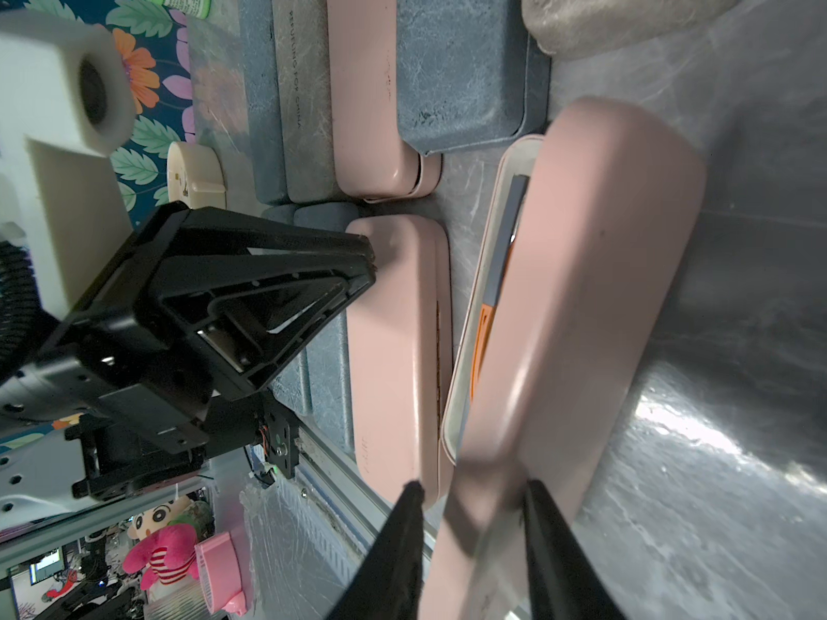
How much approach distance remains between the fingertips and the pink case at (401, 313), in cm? 10.4
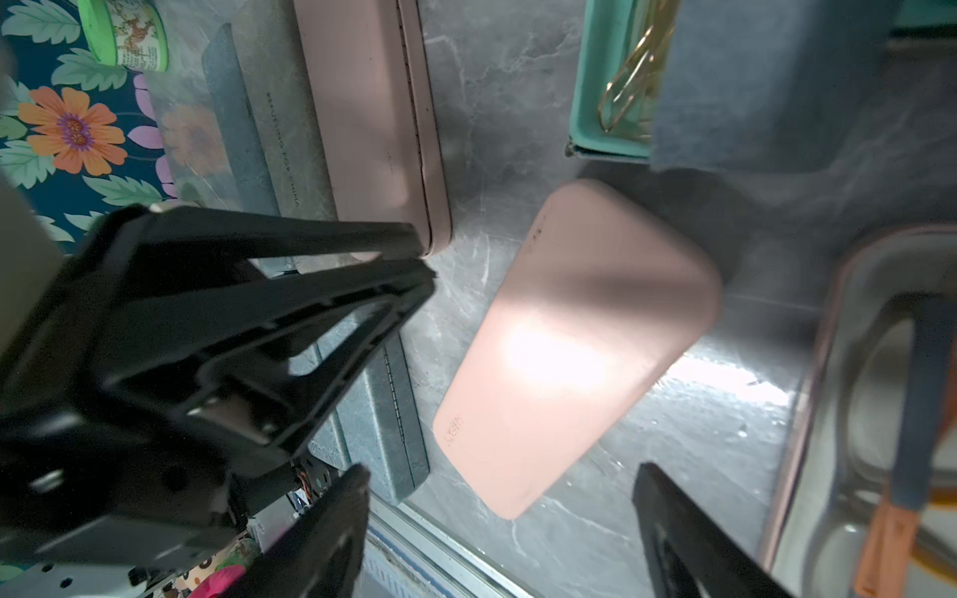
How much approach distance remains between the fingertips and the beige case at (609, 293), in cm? 4.1
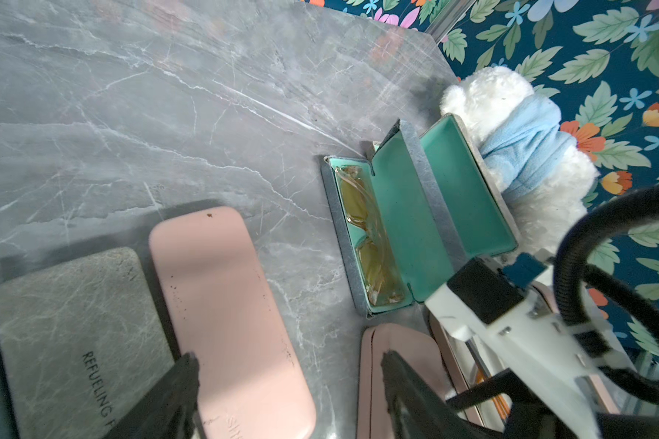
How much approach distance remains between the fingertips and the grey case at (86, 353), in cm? 2.5
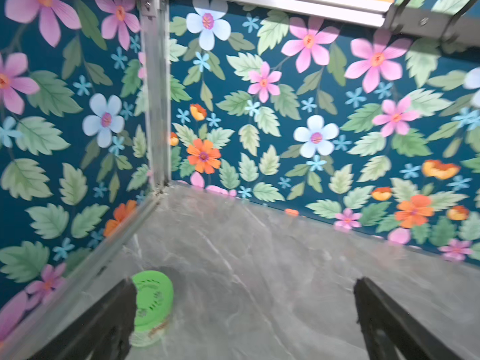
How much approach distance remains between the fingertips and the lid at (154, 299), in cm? 11.5
